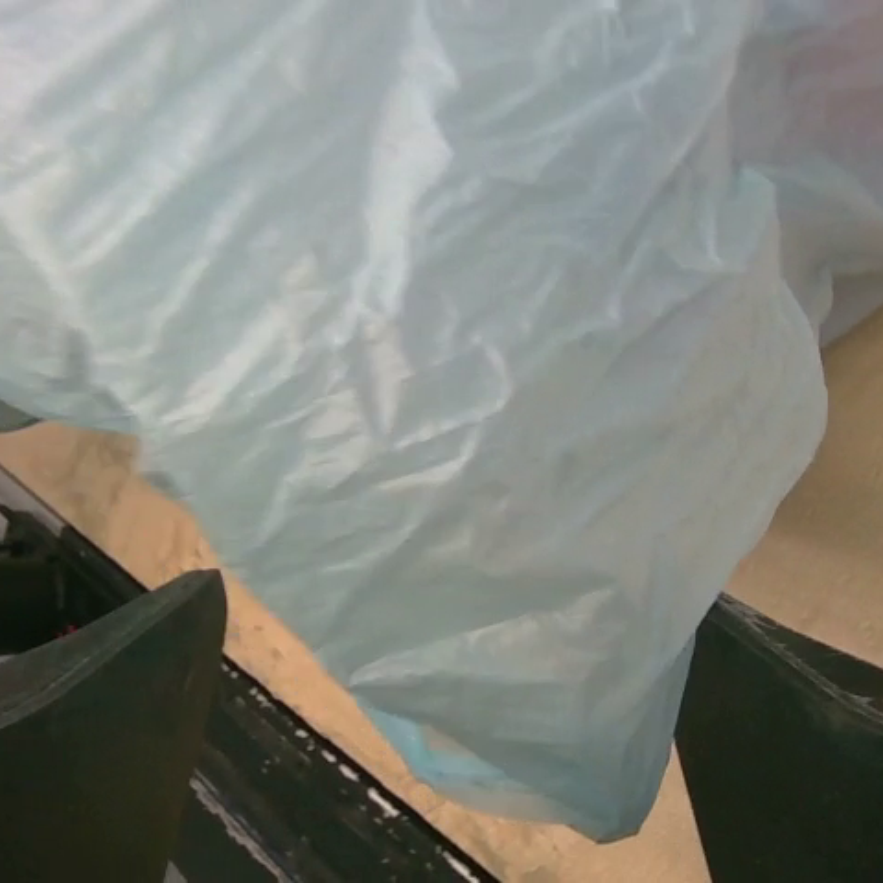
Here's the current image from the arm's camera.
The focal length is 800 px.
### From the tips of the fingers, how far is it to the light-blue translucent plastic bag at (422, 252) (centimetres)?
7.4

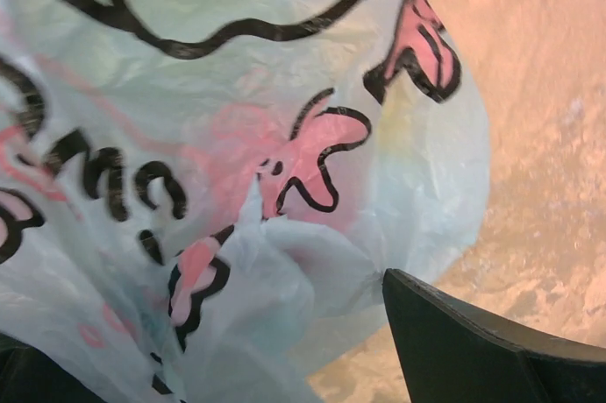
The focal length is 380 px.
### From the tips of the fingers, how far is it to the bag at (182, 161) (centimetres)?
7.7

